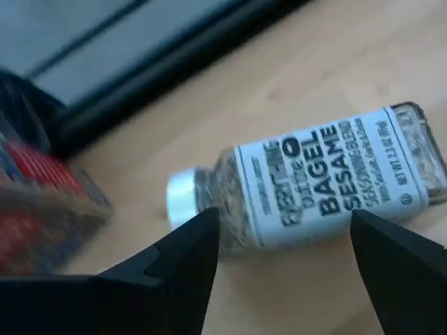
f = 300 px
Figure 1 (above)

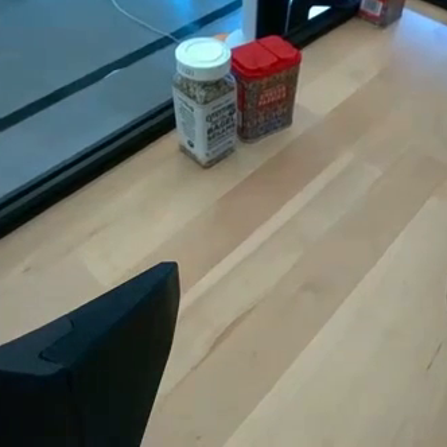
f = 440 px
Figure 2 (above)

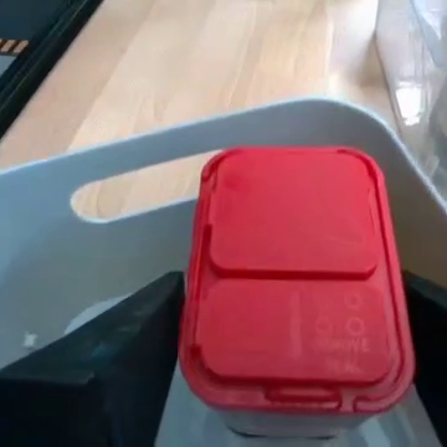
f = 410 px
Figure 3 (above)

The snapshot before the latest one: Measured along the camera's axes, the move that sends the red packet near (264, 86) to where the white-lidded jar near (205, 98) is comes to 5 cm to the left, 2 cm down and 4 cm back.
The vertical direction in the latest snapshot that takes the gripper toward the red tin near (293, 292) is up.
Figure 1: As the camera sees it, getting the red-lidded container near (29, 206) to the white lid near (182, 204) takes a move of 7 cm to the right, 0 cm up and 0 cm back.
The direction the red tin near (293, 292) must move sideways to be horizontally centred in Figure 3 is left.
